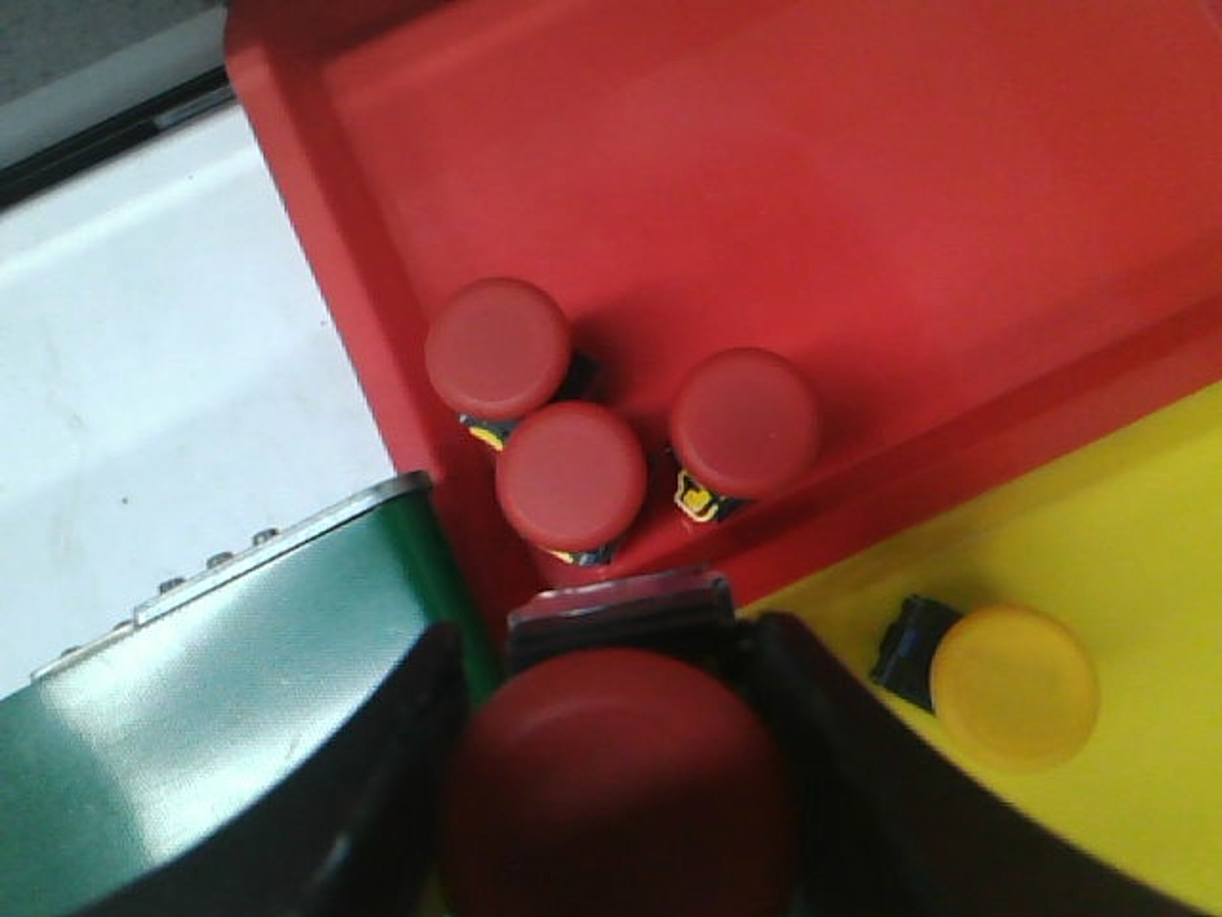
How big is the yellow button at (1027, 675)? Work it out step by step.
Physical size ≈ 3.6 cm
Edges: (960, 742), (1070, 633)
Size in pixels = √((1070 − 960)² + (742 − 633)²) = 155 px
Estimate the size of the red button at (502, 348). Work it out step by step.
Physical size ≈ 3.8 cm
Edges: (426, 348), (571, 348)
Size in pixels = 571 − 426 = 145 px
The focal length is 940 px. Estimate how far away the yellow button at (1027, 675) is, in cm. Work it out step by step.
Depth = focal length × physical size ÷ size in pixels = 940 × 3.6 ÷ 155 = 21.8 cm
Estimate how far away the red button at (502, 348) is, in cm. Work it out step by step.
Depth = focal length × physical size ÷ size in pixels = 940 × 3.8 ÷ 145 = 24.6 cm
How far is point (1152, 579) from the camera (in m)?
0.296
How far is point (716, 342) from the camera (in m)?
0.315
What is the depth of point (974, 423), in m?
0.294
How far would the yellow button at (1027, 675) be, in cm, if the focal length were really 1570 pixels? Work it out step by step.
Depth = focal length × physical size ÷ size in pixels = 1570 × 3.6 ÷ 155 = 36.5 cm
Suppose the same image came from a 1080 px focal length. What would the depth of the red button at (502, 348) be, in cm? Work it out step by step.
Depth = focal length × physical size ÷ size in pixels = 1080 × 3.8 ÷ 145 = 28.3 cm
